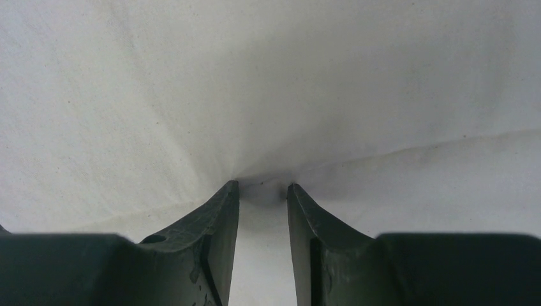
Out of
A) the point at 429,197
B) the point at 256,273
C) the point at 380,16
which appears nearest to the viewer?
the point at 380,16

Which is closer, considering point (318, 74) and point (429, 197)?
point (318, 74)

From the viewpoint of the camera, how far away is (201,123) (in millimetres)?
129

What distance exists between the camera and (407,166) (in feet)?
0.434

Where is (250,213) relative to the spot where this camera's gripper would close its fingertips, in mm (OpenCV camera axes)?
(-6, 14, 5)

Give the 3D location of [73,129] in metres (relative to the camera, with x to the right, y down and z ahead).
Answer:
(-0.096, -0.014, 0.136)

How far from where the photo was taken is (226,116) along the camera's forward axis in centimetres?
12.7

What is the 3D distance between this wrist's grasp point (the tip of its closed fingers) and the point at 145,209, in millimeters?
69

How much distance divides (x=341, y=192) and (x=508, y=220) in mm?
90

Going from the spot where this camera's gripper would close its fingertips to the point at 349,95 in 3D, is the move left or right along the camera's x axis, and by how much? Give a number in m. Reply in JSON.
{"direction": "right", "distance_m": 0.038}

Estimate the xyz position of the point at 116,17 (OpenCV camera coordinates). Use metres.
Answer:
(-0.060, -0.056, 0.109)

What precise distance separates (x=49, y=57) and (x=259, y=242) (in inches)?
5.46

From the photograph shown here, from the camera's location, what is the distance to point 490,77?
110mm

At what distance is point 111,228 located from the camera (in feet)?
0.551

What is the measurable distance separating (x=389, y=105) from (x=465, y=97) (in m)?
0.031

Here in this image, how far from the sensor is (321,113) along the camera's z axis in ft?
0.402

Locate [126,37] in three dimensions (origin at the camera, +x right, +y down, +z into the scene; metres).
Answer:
(-0.058, -0.049, 0.113)

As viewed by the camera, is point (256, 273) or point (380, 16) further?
point (256, 273)

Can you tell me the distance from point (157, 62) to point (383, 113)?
0.100 m

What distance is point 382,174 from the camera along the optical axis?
5.34 inches

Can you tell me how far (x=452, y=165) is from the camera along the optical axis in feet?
0.428

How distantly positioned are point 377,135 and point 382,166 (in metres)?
0.017

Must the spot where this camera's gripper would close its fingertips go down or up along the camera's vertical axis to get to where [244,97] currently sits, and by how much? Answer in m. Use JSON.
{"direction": "up", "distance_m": 0.044}

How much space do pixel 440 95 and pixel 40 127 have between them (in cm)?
18.8

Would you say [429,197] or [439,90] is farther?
[429,197]

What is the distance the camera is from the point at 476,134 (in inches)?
4.81

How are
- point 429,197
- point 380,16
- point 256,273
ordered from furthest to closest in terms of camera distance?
point 256,273 > point 429,197 > point 380,16
